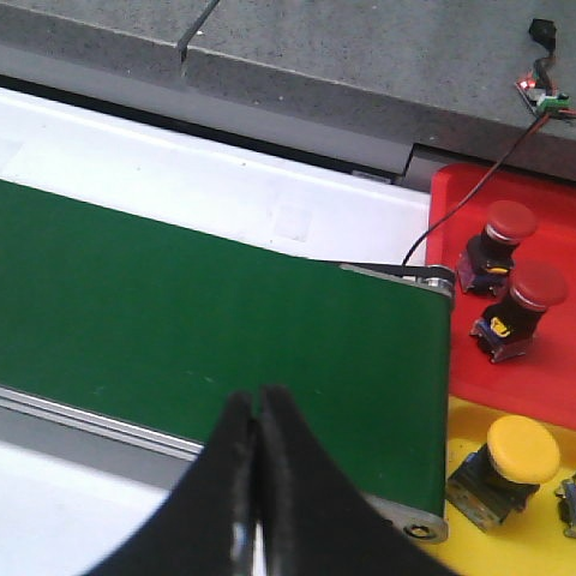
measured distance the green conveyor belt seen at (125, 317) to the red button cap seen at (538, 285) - 26.6 cm
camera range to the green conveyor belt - 35.0 cm
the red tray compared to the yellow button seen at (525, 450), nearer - the yellow button
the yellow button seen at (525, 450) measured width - 3.6 cm
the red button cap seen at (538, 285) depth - 39.0 cm
